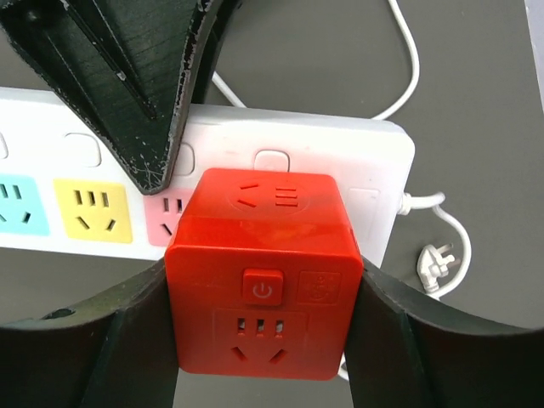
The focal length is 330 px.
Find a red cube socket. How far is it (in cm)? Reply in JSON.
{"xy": [263, 259], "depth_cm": 9.8}
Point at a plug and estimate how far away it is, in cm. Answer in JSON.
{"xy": [433, 265], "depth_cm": 34.4}
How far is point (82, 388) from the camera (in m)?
0.061
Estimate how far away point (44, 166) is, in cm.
14.7
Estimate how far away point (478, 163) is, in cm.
37.8
